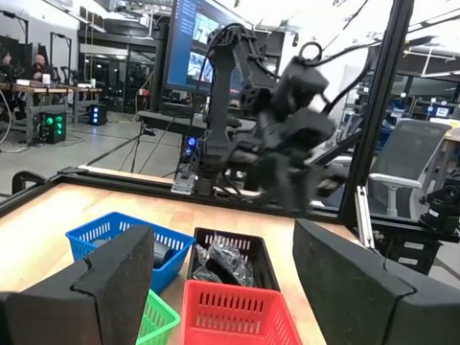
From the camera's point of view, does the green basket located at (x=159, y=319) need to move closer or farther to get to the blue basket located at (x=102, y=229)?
Farther.
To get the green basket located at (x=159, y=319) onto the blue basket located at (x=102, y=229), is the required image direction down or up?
Up.
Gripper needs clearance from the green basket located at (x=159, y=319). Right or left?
Right.
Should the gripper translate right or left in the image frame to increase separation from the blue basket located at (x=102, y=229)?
Right.
